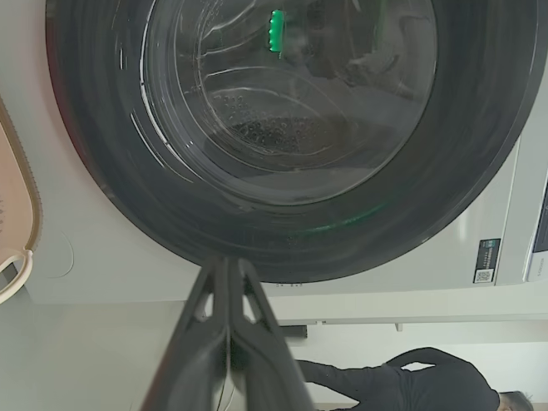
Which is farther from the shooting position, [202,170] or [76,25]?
[202,170]

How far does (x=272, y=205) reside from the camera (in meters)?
0.464

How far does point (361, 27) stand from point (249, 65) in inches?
4.77

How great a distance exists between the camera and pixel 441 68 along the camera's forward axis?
15.81 inches

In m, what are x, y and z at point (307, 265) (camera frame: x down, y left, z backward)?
(0.069, -0.037, -0.466)

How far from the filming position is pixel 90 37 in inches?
14.62

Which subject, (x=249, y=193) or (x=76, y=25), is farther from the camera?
(x=249, y=193)

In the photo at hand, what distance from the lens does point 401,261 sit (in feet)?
1.618

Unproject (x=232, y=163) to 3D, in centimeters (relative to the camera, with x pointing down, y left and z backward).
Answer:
(-4.8, 4.9, -47.8)

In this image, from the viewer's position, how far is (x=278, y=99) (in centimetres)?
45.9

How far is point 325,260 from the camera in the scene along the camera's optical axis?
0.463 metres

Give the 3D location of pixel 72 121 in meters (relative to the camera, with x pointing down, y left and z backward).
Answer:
(-0.086, 0.206, -0.400)

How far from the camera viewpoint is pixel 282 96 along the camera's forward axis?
0.458 m

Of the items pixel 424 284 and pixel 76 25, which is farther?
pixel 424 284

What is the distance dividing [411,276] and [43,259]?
0.477m

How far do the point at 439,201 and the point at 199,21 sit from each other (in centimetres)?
31.4

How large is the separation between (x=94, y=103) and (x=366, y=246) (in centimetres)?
32.2

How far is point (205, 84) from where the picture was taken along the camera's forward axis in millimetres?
454

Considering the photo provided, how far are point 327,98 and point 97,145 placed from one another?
25.1 cm

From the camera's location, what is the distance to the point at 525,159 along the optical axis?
1.397ft

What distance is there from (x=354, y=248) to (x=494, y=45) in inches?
9.12
